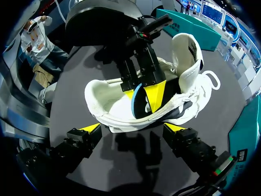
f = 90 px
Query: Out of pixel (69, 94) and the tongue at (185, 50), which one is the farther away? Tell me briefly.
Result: Of the two, pixel (69, 94) and the tongue at (185, 50), the farther is pixel (69, 94).
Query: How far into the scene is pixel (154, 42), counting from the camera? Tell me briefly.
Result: Measured from the camera, pixel (154, 42) is 33.9 cm away.
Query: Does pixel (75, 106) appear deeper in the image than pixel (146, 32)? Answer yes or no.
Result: yes
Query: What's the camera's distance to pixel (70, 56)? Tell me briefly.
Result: The range from the camera to pixel (70, 56) is 37.0 cm.
